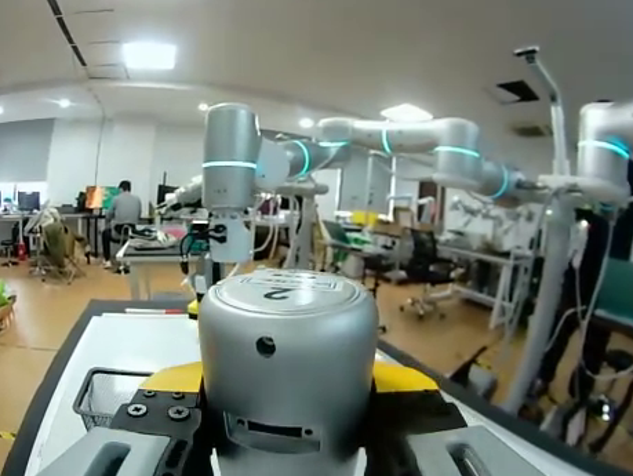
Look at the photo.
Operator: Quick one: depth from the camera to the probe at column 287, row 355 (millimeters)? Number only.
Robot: 64
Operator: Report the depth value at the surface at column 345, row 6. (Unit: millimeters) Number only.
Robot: 1762
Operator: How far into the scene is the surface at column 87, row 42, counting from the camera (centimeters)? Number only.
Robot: 171.7
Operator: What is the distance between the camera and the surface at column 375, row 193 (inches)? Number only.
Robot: 203.2
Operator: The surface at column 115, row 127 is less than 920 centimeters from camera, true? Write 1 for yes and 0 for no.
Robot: 1
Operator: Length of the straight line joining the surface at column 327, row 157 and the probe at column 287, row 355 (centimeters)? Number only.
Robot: 81.9
